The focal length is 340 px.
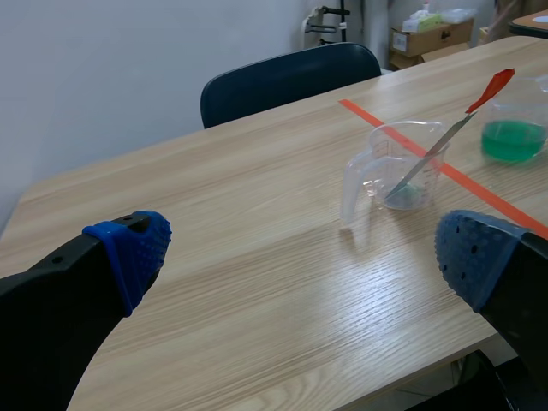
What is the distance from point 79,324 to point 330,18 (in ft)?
8.68

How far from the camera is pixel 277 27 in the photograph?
1.84 metres

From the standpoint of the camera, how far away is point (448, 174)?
465 mm

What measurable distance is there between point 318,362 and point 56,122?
0.72 m

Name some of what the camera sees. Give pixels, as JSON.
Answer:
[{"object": "green beaker", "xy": [514, 128]}]

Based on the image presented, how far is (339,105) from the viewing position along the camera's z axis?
0.69 meters

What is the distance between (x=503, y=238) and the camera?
8.1cm

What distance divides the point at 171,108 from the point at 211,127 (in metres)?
0.40

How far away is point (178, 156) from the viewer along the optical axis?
64.2cm

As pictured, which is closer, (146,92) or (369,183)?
(369,183)

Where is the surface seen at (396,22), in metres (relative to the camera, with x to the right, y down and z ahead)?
(0.834, -1.330, 2.332)

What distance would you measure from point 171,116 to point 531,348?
3.619ft

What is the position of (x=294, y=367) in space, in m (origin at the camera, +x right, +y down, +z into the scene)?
(0.015, 0.140, 0.300)

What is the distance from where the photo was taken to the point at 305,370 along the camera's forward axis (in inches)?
11.68

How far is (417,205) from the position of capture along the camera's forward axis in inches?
16.30

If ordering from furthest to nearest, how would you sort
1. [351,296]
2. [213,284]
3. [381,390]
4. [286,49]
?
[286,49] → [213,284] → [351,296] → [381,390]

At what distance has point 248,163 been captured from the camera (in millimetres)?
580
